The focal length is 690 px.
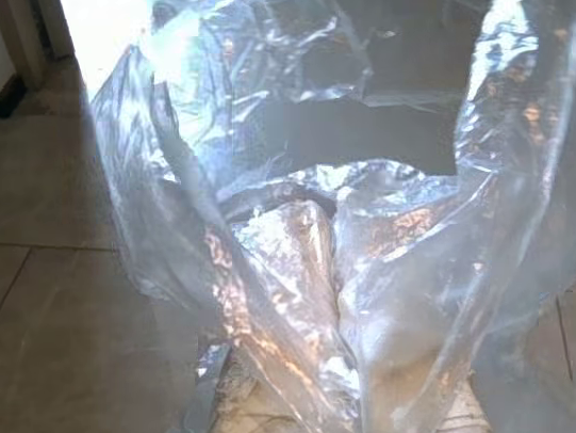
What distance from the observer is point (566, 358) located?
91.5 cm

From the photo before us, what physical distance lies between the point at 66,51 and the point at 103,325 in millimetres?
789

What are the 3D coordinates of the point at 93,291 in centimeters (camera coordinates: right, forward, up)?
(-29.9, 104.0, -11.5)

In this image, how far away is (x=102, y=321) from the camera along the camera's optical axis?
0.99 metres

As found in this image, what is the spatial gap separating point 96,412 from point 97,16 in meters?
1.15

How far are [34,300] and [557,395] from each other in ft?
2.47

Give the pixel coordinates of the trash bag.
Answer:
[352,96]

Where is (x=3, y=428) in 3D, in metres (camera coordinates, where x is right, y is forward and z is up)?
(-0.371, 0.867, -0.275)

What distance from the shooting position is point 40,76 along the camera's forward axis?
4.856 ft

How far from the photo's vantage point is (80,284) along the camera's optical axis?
105.3 centimetres

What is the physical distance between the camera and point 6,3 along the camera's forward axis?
1.35 m

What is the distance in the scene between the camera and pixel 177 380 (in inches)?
35.99

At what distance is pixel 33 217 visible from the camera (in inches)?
46.17

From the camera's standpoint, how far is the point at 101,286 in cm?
104.7
